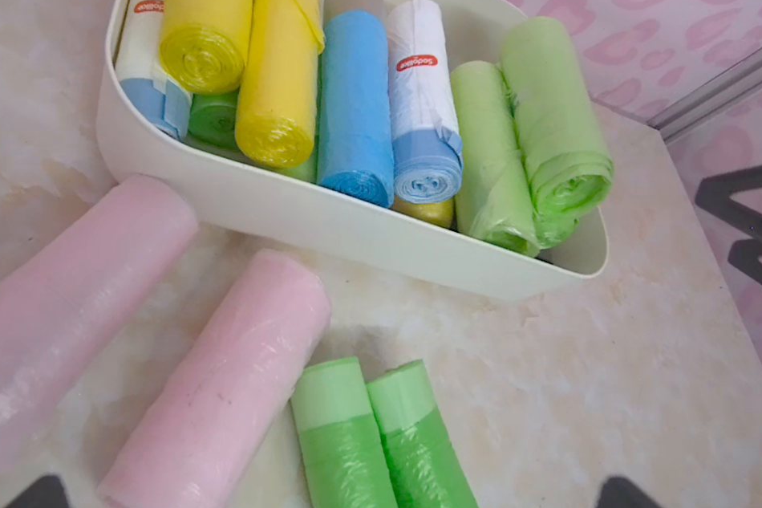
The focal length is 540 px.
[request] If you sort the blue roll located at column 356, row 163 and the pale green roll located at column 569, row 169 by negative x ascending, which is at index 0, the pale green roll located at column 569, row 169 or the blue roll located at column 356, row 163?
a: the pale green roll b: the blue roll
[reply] a: the pale green roll
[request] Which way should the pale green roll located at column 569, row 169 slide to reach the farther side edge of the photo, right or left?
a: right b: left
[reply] b: left
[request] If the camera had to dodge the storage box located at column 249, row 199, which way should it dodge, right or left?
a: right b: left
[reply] a: right
